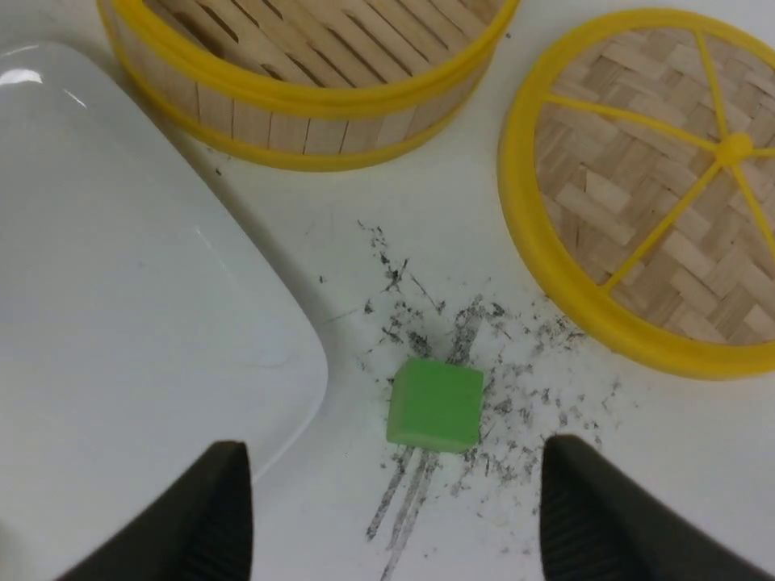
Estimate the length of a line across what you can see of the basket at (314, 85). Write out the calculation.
Actual size ~ 17.3 cm
Edge pixels: (139, 85), (475, 85)
Apparent size = 475 - 139 = 336 px
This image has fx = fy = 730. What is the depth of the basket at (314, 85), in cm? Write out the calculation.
Distance = focal length * actual size / apparent size = 730 * 17.3 / 336 = 37.6 cm
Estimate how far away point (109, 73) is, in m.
0.392
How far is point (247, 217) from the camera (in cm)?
37.9
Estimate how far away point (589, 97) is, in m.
0.409
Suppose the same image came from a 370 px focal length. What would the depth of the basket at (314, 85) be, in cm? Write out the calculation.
Distance = focal length * actual size / apparent size = 370 * 17.3 / 336 = 19.1 cm
